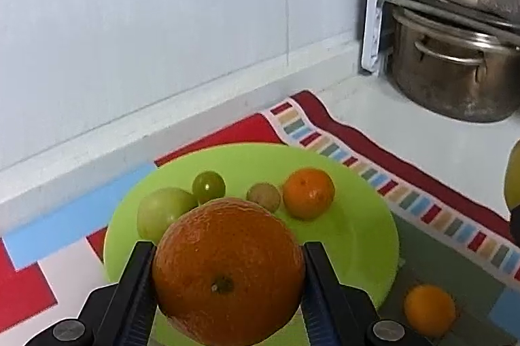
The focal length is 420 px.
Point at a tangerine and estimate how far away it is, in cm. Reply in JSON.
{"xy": [309, 191], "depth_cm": 31.6}
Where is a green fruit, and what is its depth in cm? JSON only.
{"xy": [160, 212], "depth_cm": 28.9}
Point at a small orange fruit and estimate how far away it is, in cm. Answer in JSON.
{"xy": [430, 310], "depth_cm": 22.9}
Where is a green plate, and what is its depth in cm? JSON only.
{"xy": [362, 228], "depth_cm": 30.7}
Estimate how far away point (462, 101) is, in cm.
43.4
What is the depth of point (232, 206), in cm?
10.3
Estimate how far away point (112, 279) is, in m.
0.274
